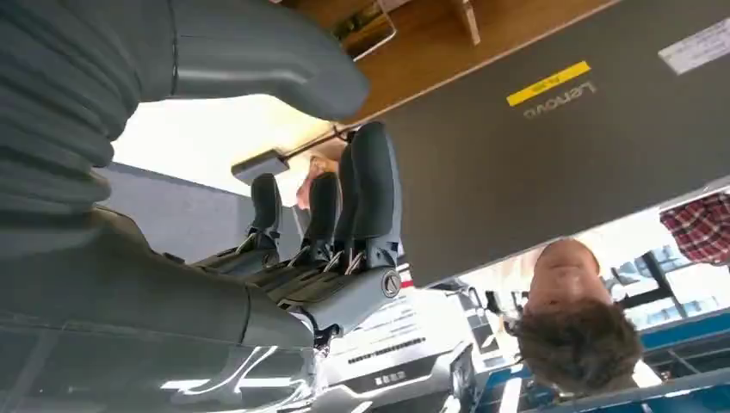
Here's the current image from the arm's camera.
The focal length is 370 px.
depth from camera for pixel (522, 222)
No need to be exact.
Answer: 314 mm from the camera.
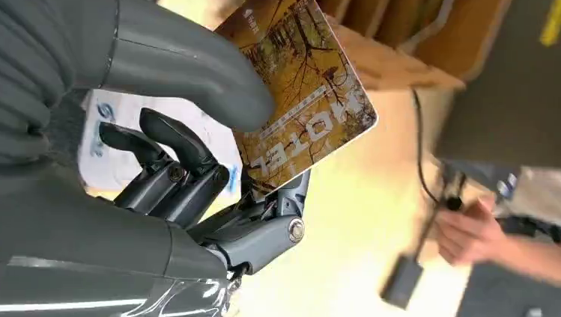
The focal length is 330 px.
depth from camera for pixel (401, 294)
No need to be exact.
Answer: 462 mm from the camera.
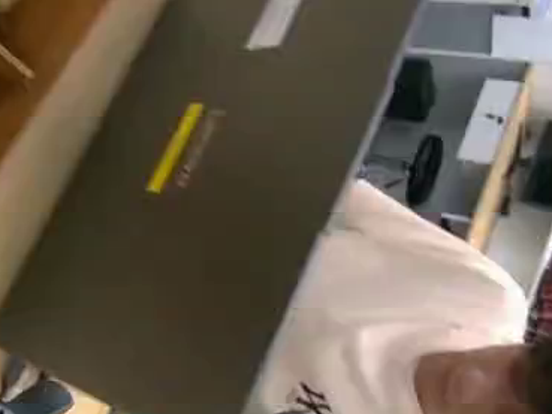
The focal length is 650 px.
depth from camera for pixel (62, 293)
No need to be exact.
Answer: 450 mm from the camera.
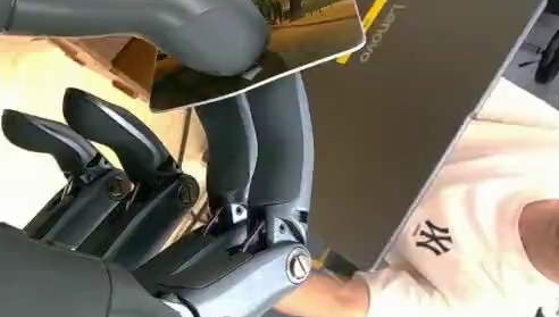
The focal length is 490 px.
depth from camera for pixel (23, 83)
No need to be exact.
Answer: 358 mm from the camera.
